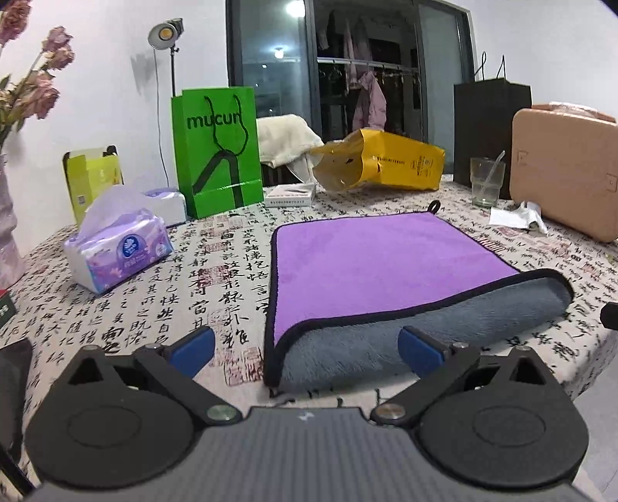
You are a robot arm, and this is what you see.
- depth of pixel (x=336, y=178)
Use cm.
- Approx. 59.3 cm.
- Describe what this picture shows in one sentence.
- A black gripper with blue fingertips reaches toward a partly folded purple and grey cloth with black edging on a table covered in a character-print cloth, with bags, a tissue pack and a case around it.
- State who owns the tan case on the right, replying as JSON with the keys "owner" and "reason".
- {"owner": null, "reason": "The photo does not show who owns the case."}
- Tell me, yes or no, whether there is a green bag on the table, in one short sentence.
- Yes, a green bag stands on the table.
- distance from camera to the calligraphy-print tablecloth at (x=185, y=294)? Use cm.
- Approx. 29.1 cm.
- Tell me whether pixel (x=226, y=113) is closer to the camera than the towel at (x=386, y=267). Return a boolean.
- False
